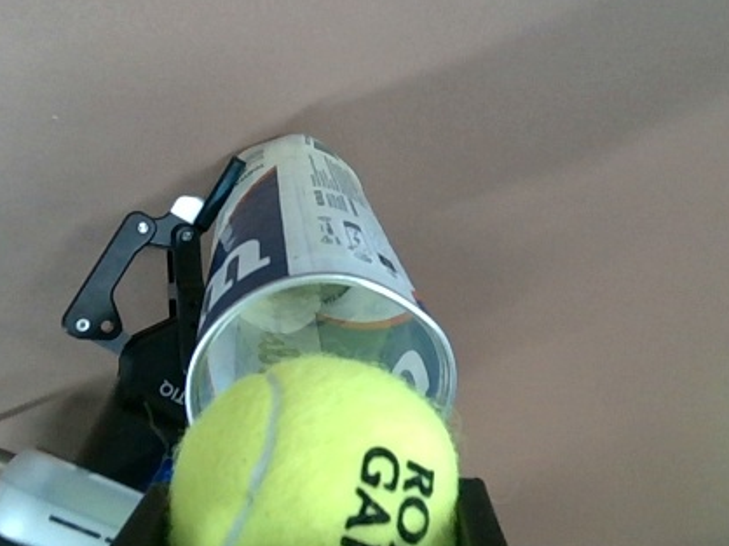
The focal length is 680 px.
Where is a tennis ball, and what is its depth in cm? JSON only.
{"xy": [316, 475], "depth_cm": 12.3}
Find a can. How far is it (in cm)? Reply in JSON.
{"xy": [309, 279], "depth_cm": 19.3}
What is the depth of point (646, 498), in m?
0.536
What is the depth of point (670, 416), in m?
0.500
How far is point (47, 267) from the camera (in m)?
0.398
